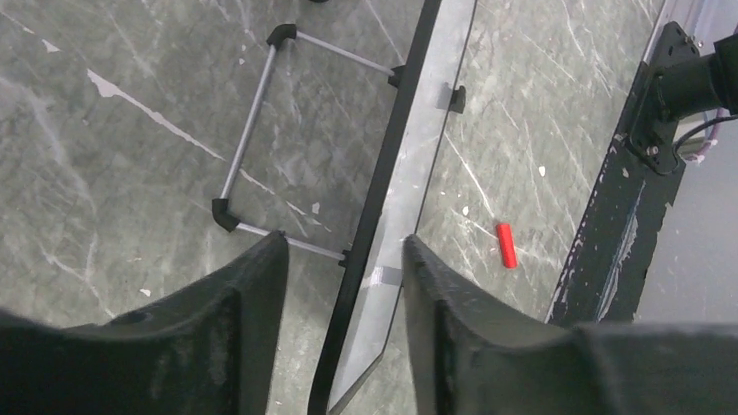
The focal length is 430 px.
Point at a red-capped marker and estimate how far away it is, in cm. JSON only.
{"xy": [503, 229], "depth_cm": 39.8}
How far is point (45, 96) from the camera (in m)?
0.263
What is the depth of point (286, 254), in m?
0.146
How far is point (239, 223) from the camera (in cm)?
30.4
